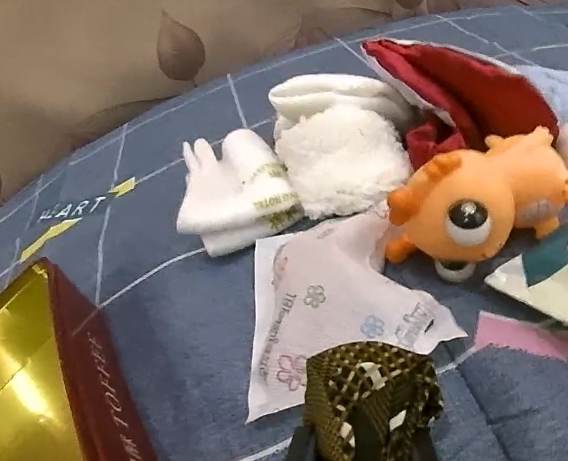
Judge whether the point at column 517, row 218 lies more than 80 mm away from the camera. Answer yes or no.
yes
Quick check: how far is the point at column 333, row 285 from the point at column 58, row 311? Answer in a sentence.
Measured in 3D, the distance from the point at column 333, row 285 to the point at column 58, row 311 is 124 mm.
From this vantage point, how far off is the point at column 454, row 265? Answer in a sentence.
The range from the camera to the point at column 454, row 265 is 158 mm.
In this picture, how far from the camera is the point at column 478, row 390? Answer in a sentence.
Measured from the camera, the point at column 478, row 390 is 123 mm away.
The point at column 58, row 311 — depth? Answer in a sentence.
The point at column 58, row 311 has a depth from the camera of 167 mm.
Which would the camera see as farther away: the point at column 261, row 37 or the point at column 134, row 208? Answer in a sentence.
Of the point at column 261, row 37 and the point at column 134, row 208, the more remote from the camera is the point at column 261, row 37.
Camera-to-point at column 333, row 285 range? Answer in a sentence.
The distance between the lens and the point at column 333, row 285 is 143 mm.
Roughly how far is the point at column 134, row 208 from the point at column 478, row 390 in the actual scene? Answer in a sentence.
The straight-line distance between the point at column 134, row 208 and the point at column 478, row 390 is 263 mm.
